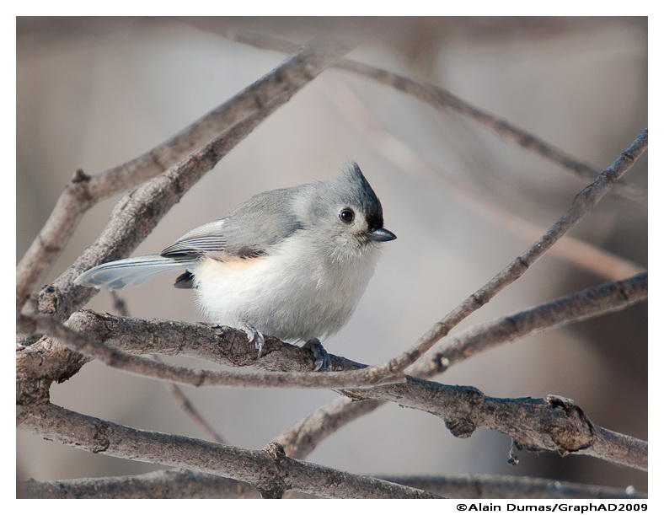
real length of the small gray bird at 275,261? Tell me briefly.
Physically, the small gray bird at 275,261 is about 0.142 m in length.
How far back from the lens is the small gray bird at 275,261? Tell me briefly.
From the lens, the small gray bird at 275,261 is about 0.429 m away.
